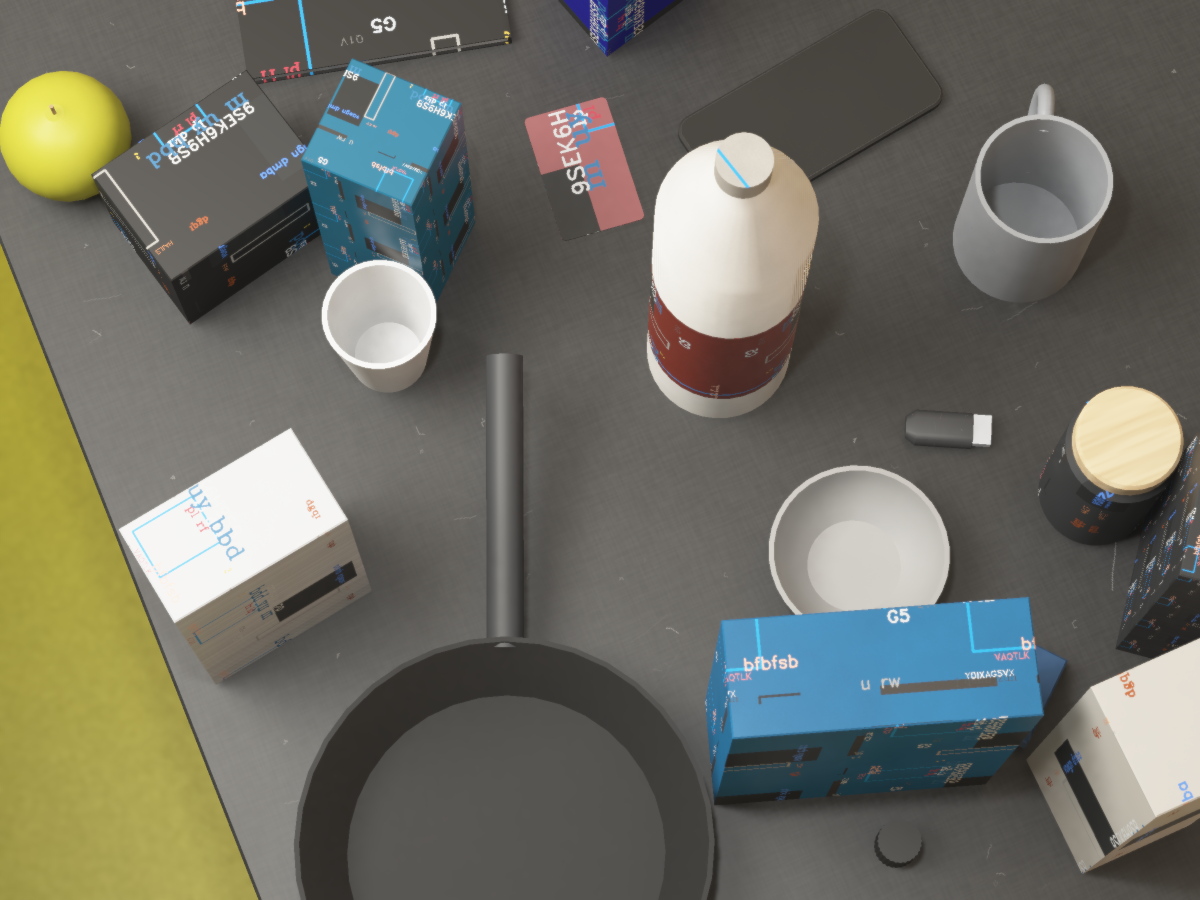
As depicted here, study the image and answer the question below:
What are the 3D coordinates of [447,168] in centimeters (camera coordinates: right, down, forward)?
(-8.7, -16.1, 158.7)

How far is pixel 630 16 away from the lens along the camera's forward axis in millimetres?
1734

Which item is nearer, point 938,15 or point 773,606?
point 773,606

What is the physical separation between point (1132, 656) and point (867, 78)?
1.310 feet

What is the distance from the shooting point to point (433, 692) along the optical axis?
163.2 centimetres

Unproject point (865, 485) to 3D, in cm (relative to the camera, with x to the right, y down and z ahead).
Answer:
(15.9, 2.1, 166.4)

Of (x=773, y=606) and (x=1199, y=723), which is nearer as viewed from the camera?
(x=1199, y=723)

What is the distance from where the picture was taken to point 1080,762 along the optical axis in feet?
4.970

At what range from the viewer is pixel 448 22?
5.776 ft

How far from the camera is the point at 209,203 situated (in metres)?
1.650

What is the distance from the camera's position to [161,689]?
257.2 centimetres

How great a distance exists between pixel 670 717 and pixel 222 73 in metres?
0.509

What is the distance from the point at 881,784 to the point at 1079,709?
0.173m

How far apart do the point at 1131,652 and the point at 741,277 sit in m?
0.373

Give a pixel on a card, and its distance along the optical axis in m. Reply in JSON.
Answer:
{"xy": [584, 169], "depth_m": 1.743}

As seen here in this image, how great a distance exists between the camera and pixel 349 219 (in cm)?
160.6

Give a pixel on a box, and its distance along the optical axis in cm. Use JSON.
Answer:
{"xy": [870, 699], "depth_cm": 142.5}

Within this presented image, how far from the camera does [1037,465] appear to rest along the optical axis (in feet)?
5.548

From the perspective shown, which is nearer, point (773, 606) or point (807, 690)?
point (807, 690)
